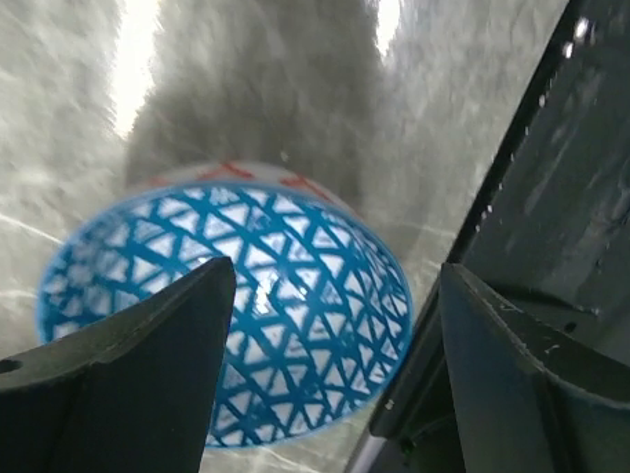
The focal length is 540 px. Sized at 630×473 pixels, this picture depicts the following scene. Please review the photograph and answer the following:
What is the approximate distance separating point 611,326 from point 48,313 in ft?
0.815

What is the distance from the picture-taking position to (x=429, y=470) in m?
0.272

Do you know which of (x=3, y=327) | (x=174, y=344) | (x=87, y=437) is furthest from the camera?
(x=3, y=327)

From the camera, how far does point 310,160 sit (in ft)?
0.680

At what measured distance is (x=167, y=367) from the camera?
104mm

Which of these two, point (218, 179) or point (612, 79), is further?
point (612, 79)

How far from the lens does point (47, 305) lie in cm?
16.7

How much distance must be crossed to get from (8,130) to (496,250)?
197mm

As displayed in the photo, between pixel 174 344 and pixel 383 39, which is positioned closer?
pixel 174 344

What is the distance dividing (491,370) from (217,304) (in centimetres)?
7.0

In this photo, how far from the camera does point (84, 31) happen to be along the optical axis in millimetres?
176

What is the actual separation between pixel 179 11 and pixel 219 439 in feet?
0.505

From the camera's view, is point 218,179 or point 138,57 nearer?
point 218,179

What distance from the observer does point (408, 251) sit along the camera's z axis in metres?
0.236

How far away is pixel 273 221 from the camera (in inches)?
8.25

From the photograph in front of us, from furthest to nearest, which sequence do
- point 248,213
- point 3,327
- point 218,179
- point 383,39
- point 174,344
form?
1. point 3,327
2. point 248,213
3. point 383,39
4. point 218,179
5. point 174,344

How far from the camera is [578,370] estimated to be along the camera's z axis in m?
0.074

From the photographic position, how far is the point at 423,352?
0.272 metres

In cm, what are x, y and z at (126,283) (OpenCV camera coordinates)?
(-6.9, 1.7, 20.7)

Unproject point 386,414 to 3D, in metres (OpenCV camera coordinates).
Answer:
(0.040, 0.097, 0.297)

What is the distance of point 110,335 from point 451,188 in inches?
6.20

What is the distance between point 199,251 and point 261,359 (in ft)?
0.169

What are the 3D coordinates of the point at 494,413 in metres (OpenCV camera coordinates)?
(0.031, 0.030, 0.091)
